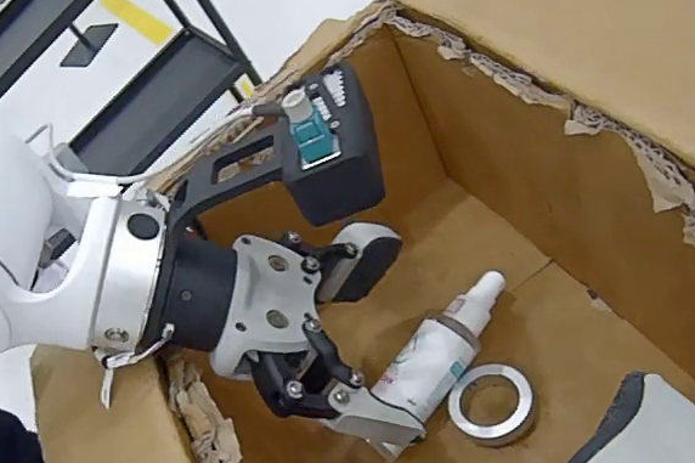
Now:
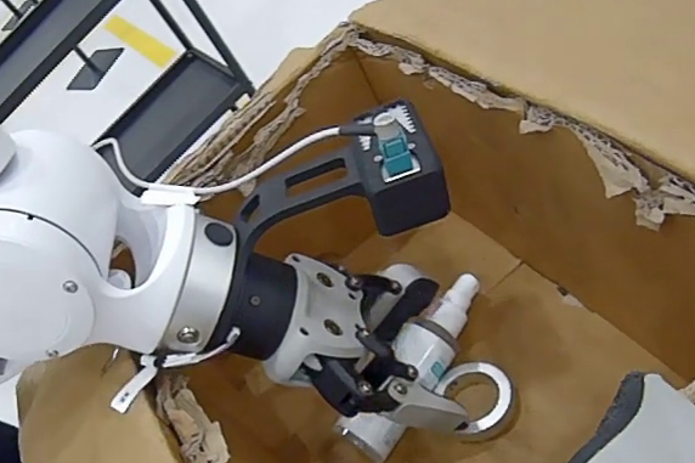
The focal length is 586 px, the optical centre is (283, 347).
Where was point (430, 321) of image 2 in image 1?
[451, 318]
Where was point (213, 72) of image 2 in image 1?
[211, 51]
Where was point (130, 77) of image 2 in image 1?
[125, 54]
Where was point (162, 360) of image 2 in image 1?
moved
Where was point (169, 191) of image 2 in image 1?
moved
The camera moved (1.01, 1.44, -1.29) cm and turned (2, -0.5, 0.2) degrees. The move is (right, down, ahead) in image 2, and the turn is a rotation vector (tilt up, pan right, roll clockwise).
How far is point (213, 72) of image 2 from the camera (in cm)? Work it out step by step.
Same point in image 1: (211, 51)
Lens distortion: small
Without the rotation = (211, 51) rotated by (-2, 0.5, -0.2) degrees = (216, 77)
Parallax in y = 77 - 72 = 5 px, too small to triangulate
Depth ≈ 137.1 cm
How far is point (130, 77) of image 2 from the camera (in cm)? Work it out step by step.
Same point in image 1: (125, 54)
Lens distortion: small
Without the rotation = (125, 54) rotated by (-2, 0.5, -0.2) degrees = (132, 80)
Parallax in y = 80 - 77 = 3 px, too small to triangulate
Depth ≈ 256.8 cm
